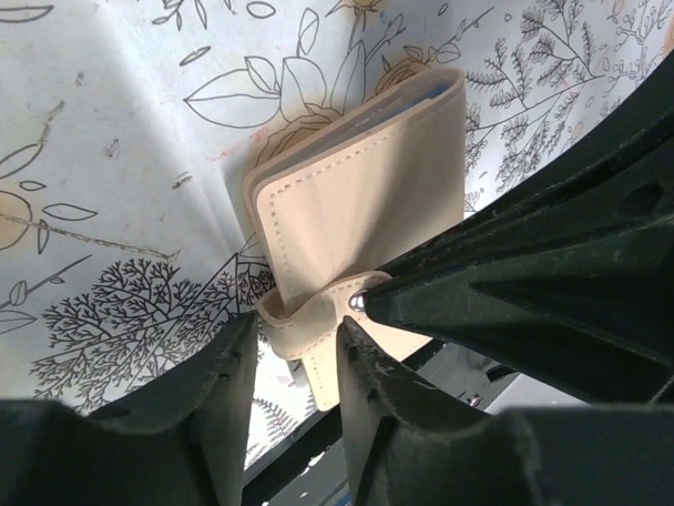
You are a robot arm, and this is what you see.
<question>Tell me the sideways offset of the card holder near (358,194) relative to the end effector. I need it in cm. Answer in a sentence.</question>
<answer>Compared with the fingertips, the card holder near (358,194) sits off to the side by 1.8 cm right.</answer>
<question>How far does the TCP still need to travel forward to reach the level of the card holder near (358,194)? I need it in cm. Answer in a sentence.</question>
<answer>Along where the gripper points, the separation between its tips and the card holder near (358,194) is 1.8 cm.</answer>
